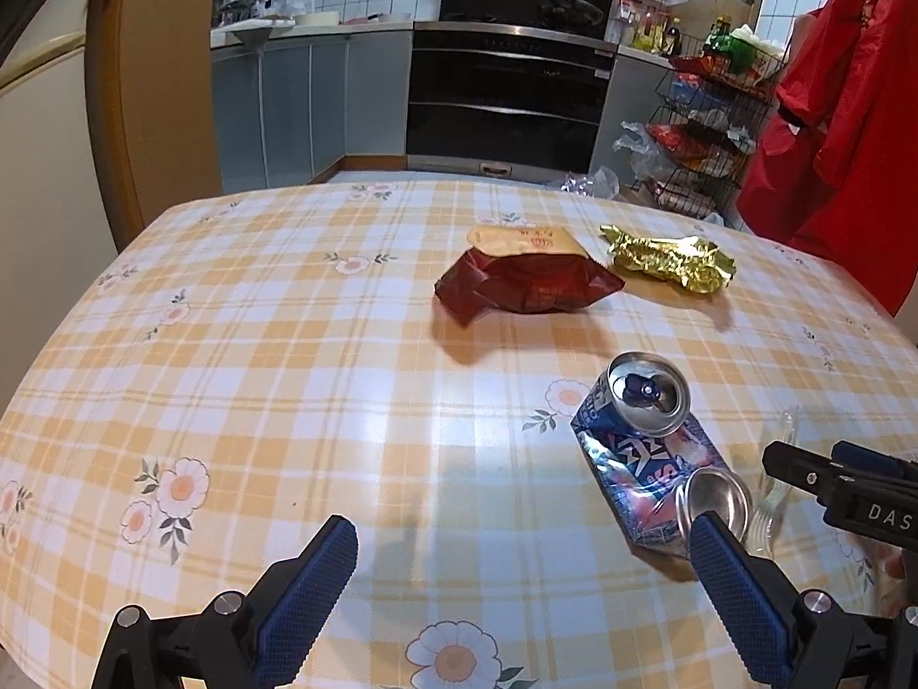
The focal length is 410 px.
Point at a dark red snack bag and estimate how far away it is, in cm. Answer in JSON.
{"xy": [528, 271], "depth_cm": 26.9}
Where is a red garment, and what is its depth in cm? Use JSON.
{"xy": [845, 192], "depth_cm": 47.5}
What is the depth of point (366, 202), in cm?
41.0
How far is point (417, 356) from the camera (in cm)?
25.8
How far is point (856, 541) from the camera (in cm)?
20.5
